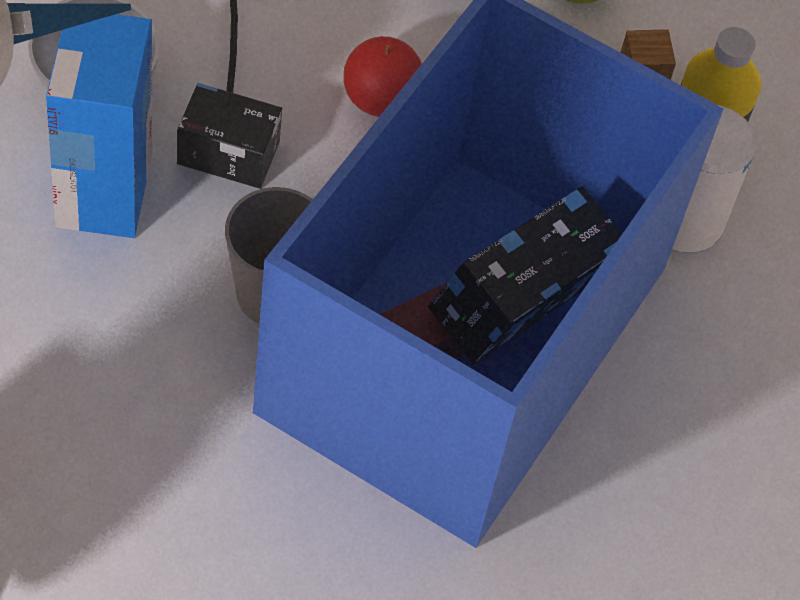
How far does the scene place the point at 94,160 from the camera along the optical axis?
168.0 cm

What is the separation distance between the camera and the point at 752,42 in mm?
1731

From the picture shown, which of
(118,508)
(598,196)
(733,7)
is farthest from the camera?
(733,7)

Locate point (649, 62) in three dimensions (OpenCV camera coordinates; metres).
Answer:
(0.209, -0.199, 1.862)

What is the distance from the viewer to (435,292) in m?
1.716

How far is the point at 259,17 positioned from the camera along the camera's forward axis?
189.4 centimetres

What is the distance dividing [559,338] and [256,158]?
0.375 m

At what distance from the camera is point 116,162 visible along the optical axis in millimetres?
1679

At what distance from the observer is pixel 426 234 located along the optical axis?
179.2 cm

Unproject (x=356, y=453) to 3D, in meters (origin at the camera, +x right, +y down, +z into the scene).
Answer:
(-0.032, 0.114, 1.649)

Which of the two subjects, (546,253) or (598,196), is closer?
(546,253)

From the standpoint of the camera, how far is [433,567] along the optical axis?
1644 millimetres

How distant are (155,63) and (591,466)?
0.481 m

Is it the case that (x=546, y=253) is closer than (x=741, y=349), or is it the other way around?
(x=546, y=253)

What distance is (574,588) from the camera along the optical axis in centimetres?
164.6

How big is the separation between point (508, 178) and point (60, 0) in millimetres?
413

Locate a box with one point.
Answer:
(525, 275)

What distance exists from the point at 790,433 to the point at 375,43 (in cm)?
45.9
